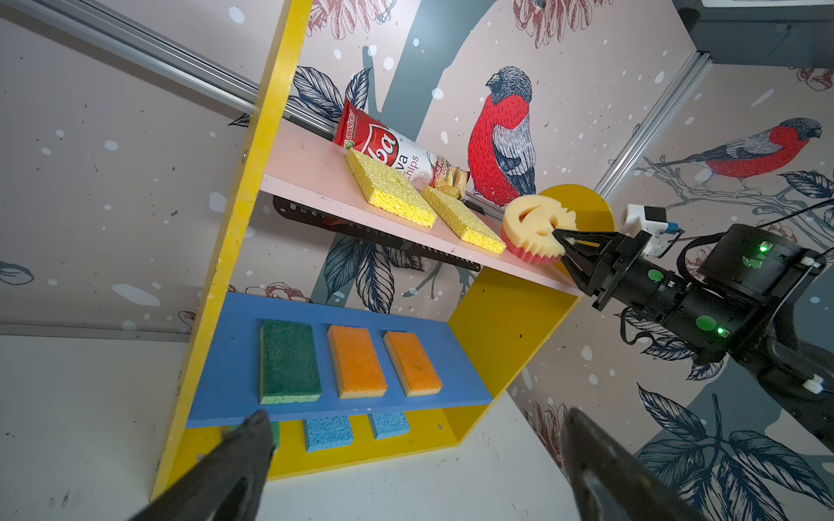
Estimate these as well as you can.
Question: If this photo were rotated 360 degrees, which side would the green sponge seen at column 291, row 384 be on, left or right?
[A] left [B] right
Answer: A

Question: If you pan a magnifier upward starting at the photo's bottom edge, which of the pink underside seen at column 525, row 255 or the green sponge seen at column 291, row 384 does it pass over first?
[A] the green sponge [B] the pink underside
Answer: A

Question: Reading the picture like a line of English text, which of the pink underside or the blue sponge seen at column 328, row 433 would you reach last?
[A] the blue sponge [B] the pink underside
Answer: B

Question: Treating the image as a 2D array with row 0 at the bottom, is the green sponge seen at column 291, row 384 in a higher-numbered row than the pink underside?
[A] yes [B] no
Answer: B

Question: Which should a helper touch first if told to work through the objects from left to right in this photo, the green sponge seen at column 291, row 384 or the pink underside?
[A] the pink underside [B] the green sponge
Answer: B

